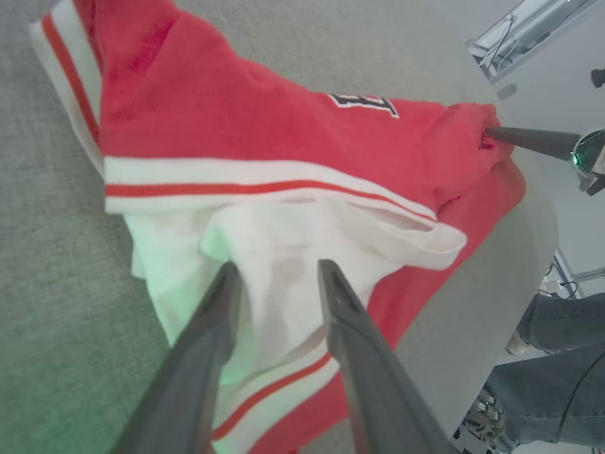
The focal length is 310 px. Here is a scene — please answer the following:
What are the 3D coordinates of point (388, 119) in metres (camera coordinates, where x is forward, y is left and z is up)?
(0.250, -0.069, 0.087)

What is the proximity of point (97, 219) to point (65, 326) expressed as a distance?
0.039m

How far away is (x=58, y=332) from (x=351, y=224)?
0.141 meters

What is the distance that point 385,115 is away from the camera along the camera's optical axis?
0.247 metres

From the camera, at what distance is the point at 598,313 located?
0.953 m

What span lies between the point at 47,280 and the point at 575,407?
90.1 cm

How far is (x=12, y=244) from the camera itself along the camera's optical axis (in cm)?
9.5

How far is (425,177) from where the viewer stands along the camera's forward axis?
0.832 ft

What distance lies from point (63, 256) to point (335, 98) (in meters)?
0.183

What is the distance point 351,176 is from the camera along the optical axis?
0.187 m

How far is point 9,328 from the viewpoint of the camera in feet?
0.293

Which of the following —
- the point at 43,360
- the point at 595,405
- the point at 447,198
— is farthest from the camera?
the point at 595,405

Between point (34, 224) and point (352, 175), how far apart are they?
155mm

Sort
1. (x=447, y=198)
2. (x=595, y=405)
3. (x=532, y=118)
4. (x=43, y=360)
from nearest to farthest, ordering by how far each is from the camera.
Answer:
(x=43, y=360) < (x=447, y=198) < (x=595, y=405) < (x=532, y=118)

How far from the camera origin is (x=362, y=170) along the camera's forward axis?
0.199 meters

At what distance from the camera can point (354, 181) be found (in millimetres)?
188

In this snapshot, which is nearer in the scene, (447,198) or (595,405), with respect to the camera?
(447,198)

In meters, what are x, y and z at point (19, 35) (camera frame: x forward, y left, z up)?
(0.116, 0.120, 0.081)

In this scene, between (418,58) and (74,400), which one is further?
(418,58)

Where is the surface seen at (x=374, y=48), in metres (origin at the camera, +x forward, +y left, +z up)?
(0.283, -0.066, 0.167)

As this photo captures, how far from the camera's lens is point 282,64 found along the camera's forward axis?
0.650 ft

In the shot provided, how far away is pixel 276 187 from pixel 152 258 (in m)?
0.058
